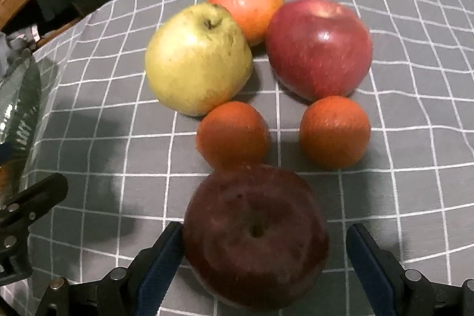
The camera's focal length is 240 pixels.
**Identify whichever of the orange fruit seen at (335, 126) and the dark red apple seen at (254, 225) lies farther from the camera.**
The orange fruit.

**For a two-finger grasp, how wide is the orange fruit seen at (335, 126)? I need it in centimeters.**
4.2cm.

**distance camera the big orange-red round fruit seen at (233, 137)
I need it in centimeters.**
12.7cm.

